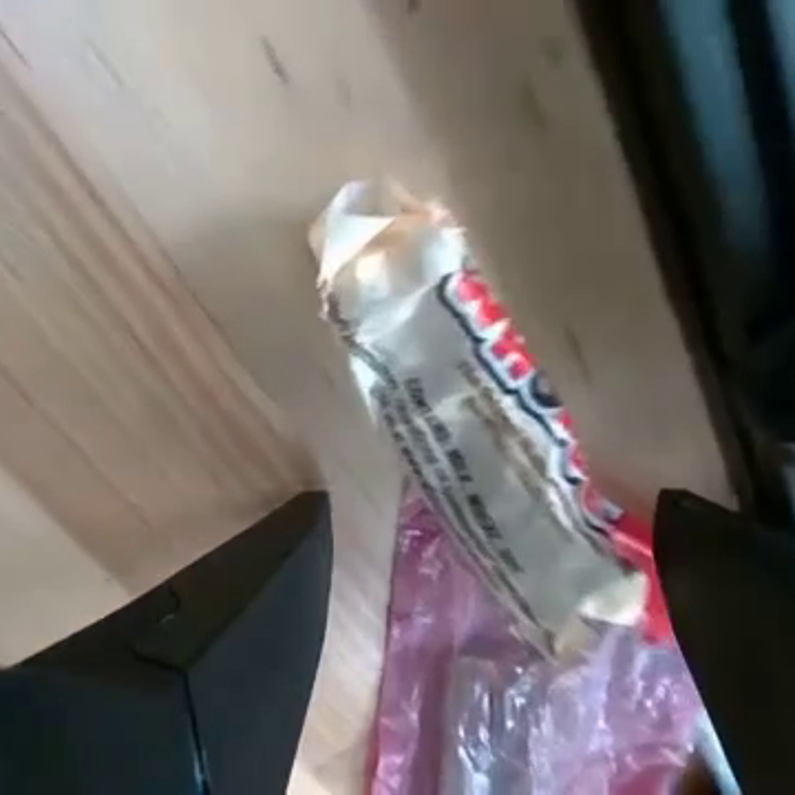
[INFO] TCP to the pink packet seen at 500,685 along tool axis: 0.6 cm.
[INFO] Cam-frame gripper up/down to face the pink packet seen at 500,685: Down.
